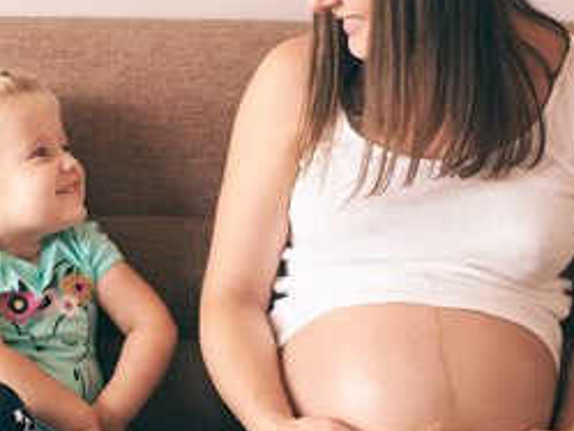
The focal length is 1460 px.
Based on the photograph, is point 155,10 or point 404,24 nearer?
point 404,24

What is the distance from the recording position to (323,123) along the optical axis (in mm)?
1782

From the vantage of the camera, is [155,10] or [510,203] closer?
[510,203]

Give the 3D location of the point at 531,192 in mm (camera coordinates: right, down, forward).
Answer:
(293, -27, 1758)

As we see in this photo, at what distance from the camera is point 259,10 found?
2196 millimetres

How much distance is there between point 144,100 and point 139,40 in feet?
0.29

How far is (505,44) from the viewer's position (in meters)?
1.76

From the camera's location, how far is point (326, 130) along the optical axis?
5.87 feet

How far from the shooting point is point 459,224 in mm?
1755

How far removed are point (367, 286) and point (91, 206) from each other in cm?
43

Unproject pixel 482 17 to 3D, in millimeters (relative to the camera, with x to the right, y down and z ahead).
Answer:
(232, -234, 1739)

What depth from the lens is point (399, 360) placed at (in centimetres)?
166

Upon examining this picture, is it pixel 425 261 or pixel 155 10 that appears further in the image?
pixel 155 10

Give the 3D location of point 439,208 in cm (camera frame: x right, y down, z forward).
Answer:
(18, -1, 176)

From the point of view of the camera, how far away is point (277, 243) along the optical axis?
184 cm

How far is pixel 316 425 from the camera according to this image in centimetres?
163

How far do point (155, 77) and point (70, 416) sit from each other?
47 centimetres

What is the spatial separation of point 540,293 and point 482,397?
0.19 m

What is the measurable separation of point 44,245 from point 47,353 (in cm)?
15

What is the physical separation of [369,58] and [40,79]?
1.53 ft

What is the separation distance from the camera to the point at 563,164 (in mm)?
1787
